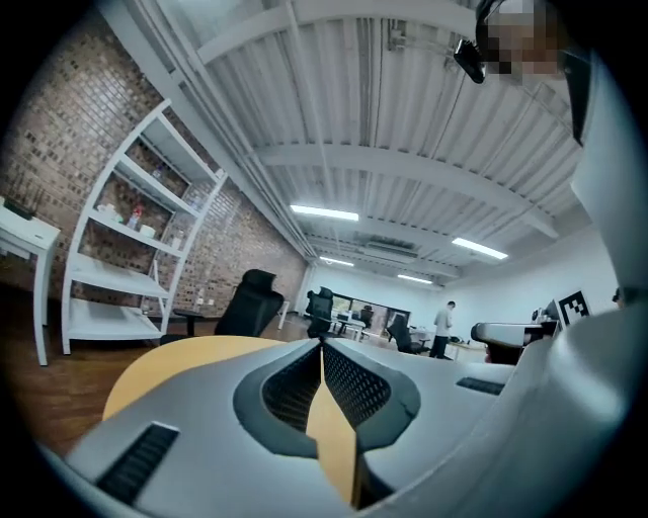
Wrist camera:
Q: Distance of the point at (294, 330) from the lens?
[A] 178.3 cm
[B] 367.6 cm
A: [B] 367.6 cm
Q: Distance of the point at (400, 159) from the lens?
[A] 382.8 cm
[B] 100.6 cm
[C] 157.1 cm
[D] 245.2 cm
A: [C] 157.1 cm
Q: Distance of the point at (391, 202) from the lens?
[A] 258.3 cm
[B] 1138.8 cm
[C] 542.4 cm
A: [A] 258.3 cm
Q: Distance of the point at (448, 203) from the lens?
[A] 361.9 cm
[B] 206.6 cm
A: [B] 206.6 cm
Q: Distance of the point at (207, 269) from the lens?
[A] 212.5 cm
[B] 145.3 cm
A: [A] 212.5 cm
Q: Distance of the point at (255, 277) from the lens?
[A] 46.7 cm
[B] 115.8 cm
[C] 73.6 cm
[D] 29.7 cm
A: [B] 115.8 cm
